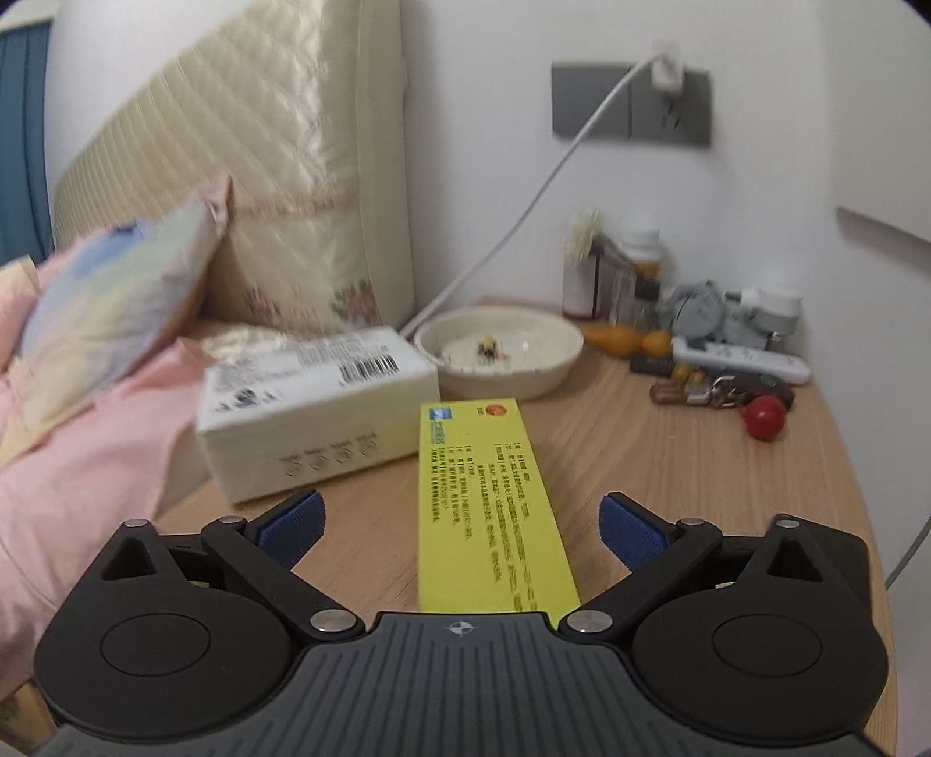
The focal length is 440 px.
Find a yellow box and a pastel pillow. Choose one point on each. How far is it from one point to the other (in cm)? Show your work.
Yellow box: pixel (493, 553), depth ≈ 14.9 cm
Pastel pillow: pixel (131, 287), depth ≈ 42.9 cm
Offset in the image plane ≈ 47.0 cm
Depth offset = 42.9 − 14.9 = 28.0 cm
Distance = √(offset in the image plane² + depth offset²) = √(47.0² + 28.0²) = 54.7 cm
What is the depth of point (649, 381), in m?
0.340
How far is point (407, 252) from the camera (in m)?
0.549
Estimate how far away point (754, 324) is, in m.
0.365
